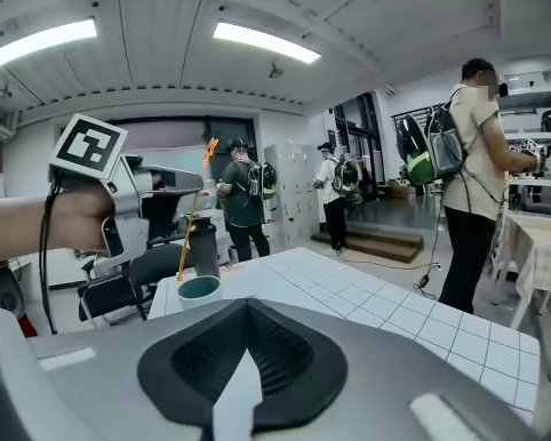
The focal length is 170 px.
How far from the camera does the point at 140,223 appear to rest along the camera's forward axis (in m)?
0.154

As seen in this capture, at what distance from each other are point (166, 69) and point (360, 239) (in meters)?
3.882

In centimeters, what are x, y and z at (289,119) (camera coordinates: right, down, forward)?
(36.2, -219.7, 346.8)

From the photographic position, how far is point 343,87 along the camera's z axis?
2.687 m

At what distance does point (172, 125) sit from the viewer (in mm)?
2504

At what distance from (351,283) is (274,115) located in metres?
3.649

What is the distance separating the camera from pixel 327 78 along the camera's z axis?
8.176ft

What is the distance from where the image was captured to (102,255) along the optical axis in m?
0.130

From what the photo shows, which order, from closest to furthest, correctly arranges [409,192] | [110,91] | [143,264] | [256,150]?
[143,264] → [110,91] → [256,150] → [409,192]

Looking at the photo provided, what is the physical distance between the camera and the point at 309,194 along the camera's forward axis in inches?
130.50

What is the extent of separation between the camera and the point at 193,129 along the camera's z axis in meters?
2.730

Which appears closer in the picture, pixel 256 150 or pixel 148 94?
pixel 148 94

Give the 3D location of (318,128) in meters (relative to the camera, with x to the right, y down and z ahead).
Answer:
(1.095, -2.221, 3.923)

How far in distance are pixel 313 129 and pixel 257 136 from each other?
1499 millimetres

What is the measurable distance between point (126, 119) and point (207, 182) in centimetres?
194.8

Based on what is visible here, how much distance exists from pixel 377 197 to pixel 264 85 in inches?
215.49

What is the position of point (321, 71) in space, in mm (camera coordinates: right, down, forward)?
(840, -2406, 2288)

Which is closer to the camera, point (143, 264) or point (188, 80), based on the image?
point (143, 264)

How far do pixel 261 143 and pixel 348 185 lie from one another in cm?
188.5

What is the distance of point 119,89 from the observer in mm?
1546

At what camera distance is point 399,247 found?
2.285m

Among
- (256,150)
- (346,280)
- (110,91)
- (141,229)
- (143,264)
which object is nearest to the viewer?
(141,229)
